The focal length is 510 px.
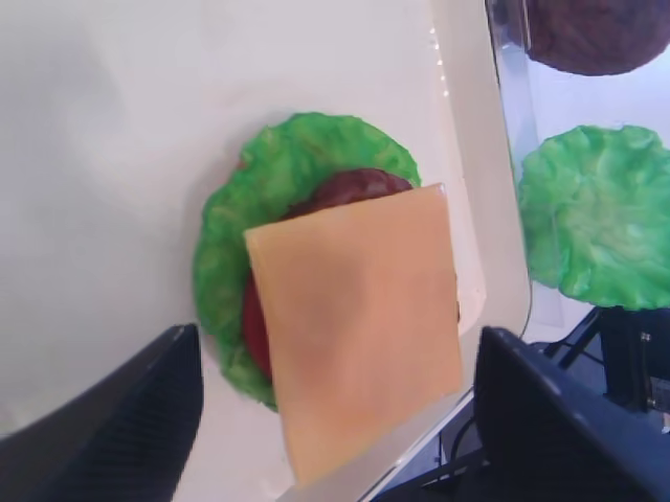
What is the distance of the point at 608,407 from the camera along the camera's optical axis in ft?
0.270

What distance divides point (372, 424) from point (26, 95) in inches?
5.85

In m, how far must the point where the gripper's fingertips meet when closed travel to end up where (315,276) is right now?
0.038

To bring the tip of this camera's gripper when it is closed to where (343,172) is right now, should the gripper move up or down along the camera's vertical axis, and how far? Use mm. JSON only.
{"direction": "up", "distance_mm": 48}

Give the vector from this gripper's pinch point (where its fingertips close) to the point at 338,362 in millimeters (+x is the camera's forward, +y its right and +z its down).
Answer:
(43, 0, 15)

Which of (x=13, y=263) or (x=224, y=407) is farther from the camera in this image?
(x=224, y=407)

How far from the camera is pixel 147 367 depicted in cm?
9.5

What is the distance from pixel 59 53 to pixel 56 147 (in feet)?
0.092

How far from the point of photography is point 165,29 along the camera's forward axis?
17.3 cm

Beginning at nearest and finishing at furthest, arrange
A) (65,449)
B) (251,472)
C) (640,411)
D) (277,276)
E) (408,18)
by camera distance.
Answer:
(65,449) < (277,276) < (251,472) < (408,18) < (640,411)

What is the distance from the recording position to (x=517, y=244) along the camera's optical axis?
287 millimetres

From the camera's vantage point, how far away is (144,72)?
0.170 meters

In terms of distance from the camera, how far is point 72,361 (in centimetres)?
16.6

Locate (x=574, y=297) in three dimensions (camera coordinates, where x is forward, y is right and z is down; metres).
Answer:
(0.338, 0.156, 0.046)

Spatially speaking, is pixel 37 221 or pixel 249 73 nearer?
pixel 37 221

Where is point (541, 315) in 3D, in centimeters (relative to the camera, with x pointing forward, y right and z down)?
(31.9, 12.7, 5.4)

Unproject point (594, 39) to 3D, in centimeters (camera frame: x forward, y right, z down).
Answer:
(25.8, 12.8, -9.4)

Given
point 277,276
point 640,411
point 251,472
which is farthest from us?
point 640,411

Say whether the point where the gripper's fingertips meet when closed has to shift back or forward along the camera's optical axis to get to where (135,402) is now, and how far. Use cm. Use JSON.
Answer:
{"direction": "back", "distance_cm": 3.6}

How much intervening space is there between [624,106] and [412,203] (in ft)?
1.054

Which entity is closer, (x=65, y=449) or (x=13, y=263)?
(x=65, y=449)

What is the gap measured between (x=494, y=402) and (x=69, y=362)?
0.131 metres

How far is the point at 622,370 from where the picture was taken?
1.523 ft

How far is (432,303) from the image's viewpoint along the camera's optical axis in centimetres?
18.8

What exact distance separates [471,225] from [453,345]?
112 millimetres

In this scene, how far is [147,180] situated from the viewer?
0.174 m

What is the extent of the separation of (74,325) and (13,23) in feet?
0.300
